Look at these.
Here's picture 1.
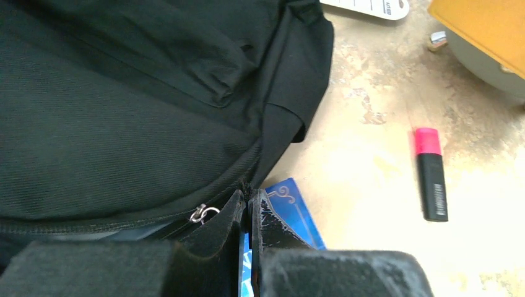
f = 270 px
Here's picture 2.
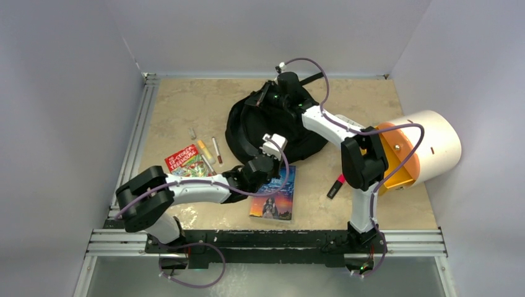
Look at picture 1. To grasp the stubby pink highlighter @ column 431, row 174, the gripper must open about 1.0 inches.
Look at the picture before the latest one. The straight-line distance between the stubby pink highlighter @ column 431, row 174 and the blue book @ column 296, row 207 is 6.5 inches.
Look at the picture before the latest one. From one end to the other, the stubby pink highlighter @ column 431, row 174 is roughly 4.2 inches.
